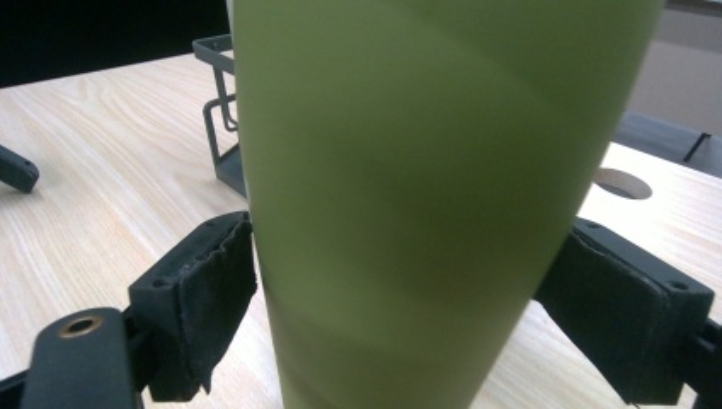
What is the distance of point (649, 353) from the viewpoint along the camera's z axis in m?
0.07

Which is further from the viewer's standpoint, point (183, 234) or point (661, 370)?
point (183, 234)

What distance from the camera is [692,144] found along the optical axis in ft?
6.15

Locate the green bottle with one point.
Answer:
[426,205]

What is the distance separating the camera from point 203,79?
461mm

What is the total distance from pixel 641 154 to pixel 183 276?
0.45 metres

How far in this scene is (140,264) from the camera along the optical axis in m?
0.22

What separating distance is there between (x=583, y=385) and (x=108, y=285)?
0.26m

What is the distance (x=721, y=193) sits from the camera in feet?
1.08

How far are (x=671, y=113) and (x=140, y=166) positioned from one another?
5.395 feet

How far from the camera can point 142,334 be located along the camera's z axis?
63mm

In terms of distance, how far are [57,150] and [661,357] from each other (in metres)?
0.41

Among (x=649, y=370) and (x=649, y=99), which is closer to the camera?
(x=649, y=370)

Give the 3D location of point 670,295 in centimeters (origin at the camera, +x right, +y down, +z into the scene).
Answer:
(5.2, 1.5, 6.2)

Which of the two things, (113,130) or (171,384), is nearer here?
(171,384)

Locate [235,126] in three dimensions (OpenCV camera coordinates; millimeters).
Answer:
(-90, -56, 268)

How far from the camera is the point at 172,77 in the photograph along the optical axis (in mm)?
461

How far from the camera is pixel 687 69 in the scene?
1211 millimetres
